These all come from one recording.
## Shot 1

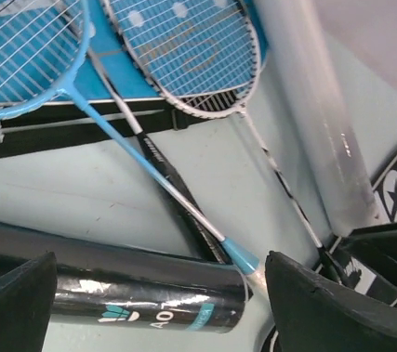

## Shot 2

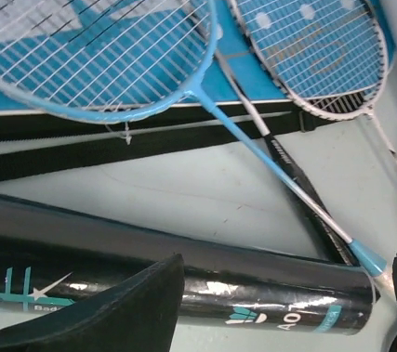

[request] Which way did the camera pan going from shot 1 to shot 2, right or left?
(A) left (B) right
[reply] A
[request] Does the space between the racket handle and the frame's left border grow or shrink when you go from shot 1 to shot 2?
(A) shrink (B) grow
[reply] B
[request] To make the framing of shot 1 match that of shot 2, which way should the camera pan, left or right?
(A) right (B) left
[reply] B
